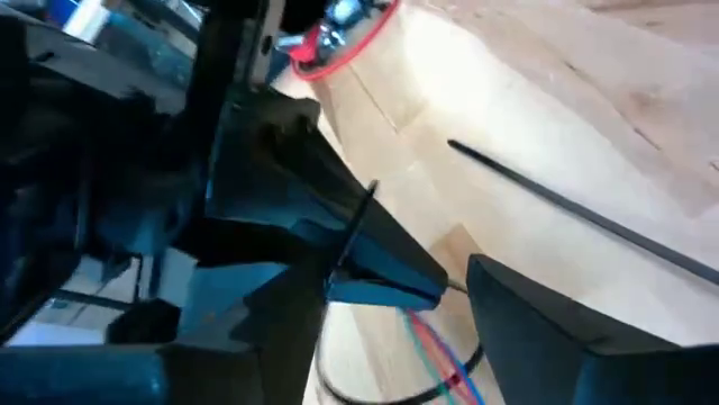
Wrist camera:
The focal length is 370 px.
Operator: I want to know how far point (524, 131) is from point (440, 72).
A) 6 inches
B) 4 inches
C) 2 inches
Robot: B
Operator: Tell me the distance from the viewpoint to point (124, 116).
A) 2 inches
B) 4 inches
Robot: B
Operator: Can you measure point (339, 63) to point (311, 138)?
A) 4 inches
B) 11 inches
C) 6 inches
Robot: B
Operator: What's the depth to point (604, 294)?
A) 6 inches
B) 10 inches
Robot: A
